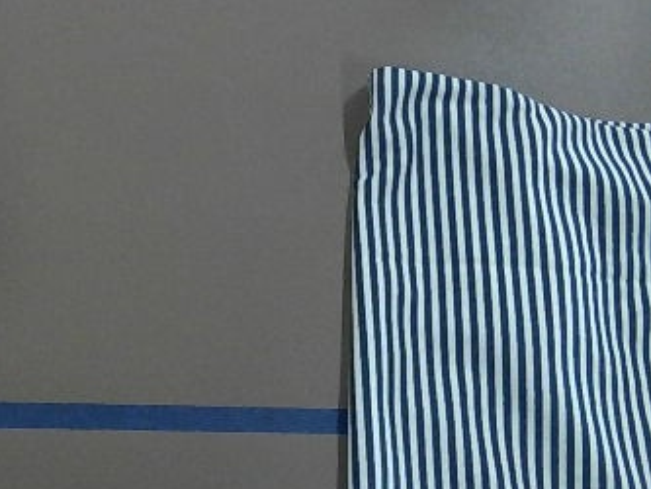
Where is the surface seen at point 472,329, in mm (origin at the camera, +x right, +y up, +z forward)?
(62, -36, 395)

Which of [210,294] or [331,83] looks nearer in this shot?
[210,294]

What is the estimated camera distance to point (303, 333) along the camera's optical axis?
0.38 meters

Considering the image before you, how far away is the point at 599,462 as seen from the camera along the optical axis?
1.285ft

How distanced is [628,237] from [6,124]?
0.28m

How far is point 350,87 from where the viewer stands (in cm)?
41.5

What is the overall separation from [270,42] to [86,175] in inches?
4.12

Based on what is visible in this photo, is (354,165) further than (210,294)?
Yes

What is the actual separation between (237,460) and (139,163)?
0.427 feet

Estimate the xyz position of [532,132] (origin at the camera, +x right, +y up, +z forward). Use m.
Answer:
(0.093, 0.051, 0.420)

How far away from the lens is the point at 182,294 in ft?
1.24

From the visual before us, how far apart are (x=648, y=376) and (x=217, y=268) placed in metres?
0.19

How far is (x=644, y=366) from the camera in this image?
0.41 metres

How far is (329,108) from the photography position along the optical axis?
1.347 ft

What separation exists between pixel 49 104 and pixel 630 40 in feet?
0.91

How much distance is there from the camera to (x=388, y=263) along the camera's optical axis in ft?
1.30

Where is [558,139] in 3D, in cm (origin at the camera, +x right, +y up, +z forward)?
(10.5, 4.8, 42.3)

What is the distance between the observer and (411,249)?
0.40 meters

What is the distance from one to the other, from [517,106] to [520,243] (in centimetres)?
6.4

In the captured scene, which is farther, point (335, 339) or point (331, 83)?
point (331, 83)

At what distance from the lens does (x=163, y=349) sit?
14.55 inches
